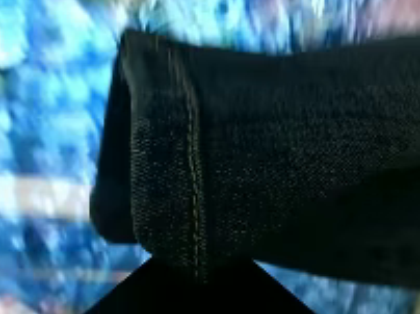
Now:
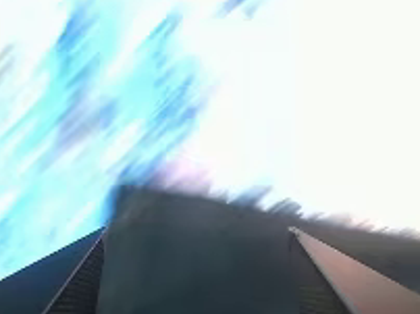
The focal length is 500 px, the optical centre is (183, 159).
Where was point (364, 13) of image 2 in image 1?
out of view
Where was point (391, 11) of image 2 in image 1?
out of view
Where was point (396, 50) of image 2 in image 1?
out of view
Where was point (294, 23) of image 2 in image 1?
out of view
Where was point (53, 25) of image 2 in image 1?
out of view
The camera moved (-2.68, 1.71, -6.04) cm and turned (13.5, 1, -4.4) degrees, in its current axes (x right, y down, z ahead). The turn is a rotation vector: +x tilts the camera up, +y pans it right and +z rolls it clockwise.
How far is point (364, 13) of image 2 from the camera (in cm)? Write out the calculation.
Same point in image 1: out of view, so can't triangulate
Depth by eye: about 32.9 cm
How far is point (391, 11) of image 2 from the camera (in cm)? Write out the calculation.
Same point in image 1: out of view, so can't triangulate
Depth by eye: about 32.9 cm
